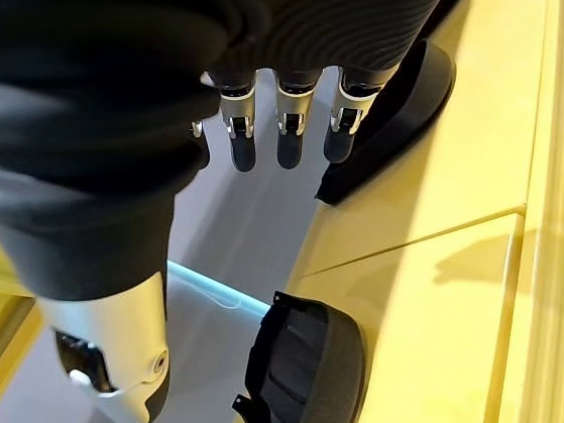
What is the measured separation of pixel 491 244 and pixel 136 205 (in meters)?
0.19

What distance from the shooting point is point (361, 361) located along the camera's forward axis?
0.728 ft

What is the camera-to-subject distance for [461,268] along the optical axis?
7.48 inches

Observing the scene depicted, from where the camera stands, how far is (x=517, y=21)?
257 mm

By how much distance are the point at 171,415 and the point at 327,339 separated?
76.9 centimetres

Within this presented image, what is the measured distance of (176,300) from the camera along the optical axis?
0.86 meters

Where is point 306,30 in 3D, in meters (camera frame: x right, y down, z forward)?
(0.006, -0.043, 0.078)

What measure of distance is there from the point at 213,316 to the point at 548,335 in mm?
825

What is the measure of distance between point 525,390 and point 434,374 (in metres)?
0.05

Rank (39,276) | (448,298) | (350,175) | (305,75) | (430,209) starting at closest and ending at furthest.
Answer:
(39,276)
(305,75)
(448,298)
(430,209)
(350,175)

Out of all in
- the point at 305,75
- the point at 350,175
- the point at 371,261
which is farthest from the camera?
the point at 350,175

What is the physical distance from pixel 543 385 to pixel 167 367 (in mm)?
152

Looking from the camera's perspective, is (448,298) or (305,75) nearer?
(305,75)

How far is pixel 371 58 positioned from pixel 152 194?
71 mm

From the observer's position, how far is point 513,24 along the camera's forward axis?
0.850ft

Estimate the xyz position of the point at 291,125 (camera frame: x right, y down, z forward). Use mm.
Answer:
(5, -46, 171)

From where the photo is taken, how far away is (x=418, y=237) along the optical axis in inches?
9.72

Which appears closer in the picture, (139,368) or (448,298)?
(139,368)

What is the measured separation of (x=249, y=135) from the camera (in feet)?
0.57

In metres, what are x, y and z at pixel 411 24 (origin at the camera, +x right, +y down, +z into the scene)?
(0.032, -0.047, 0.081)

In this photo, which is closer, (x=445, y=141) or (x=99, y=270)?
(x=99, y=270)

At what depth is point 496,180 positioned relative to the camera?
197mm

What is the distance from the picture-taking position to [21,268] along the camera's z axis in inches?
2.26
